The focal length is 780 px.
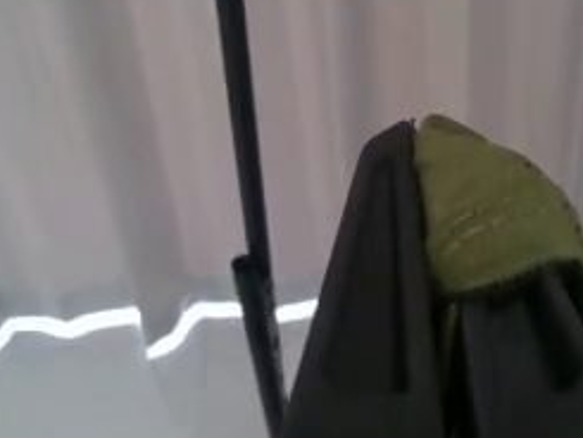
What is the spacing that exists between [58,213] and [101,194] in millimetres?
95

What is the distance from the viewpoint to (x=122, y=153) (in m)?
1.36

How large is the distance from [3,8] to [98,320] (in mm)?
680

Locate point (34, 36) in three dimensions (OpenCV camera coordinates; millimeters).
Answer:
(-394, -284, 1226)

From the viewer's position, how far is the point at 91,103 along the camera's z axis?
128.7cm

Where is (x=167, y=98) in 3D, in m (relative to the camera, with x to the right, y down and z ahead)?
(-0.204, -0.205, 1.328)

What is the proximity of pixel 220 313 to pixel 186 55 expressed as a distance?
22.66 inches

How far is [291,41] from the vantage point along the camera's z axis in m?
1.26

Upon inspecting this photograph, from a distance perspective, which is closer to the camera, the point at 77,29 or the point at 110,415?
the point at 77,29

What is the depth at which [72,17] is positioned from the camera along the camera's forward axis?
120.3cm

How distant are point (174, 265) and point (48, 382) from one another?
1.067 ft

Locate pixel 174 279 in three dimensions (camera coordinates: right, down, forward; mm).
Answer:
(-222, 117, 1568)

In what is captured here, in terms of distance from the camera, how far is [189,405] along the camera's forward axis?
4.880ft

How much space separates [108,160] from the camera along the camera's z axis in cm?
134.8

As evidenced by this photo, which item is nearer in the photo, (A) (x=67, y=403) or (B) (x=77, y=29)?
(B) (x=77, y=29)

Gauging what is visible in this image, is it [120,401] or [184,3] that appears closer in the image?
[184,3]

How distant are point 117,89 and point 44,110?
12.9cm

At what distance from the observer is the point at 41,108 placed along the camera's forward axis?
4.290 ft

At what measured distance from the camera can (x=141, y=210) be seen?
1443mm

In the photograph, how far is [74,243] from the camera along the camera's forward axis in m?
1.50

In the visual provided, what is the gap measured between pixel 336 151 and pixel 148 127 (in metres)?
0.33
